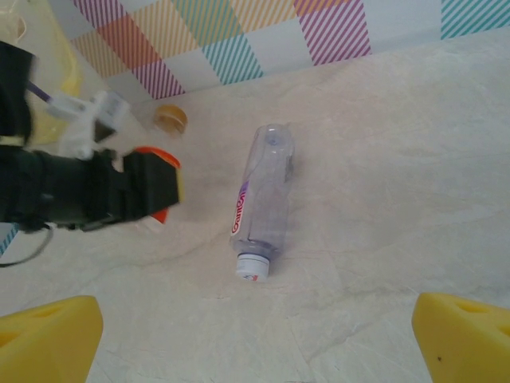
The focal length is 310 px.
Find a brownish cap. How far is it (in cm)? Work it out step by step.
Location: (170, 118)
Edges: (164, 130), (177, 106)
Apparent span = sqrt((177 - 164)^2 + (130 - 106)^2) = 27 px
Actual span ≈ 4.9 cm
Distance = focal length * actual span / apparent span = 310 * 4.9 / 27 = 56.3 cm
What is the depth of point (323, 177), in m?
0.367
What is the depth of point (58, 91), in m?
0.365
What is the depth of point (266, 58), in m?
0.509
